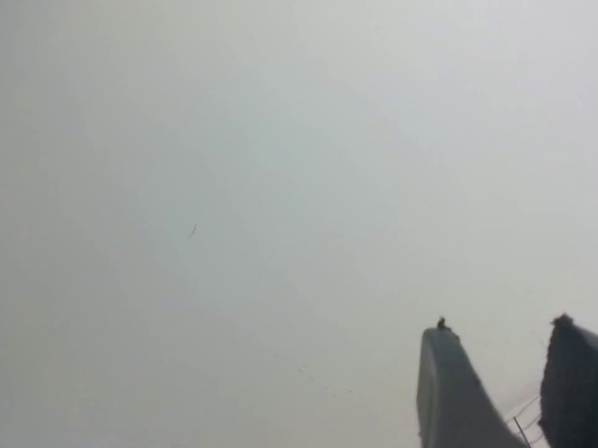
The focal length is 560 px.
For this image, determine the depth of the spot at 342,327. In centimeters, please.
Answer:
56.5 cm
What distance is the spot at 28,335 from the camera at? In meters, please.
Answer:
0.506 m
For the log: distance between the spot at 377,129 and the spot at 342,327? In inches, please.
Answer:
7.8 in
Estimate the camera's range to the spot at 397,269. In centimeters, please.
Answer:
56.5 cm
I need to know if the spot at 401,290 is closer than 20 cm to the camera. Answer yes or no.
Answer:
no
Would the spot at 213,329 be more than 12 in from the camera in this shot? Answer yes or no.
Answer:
yes
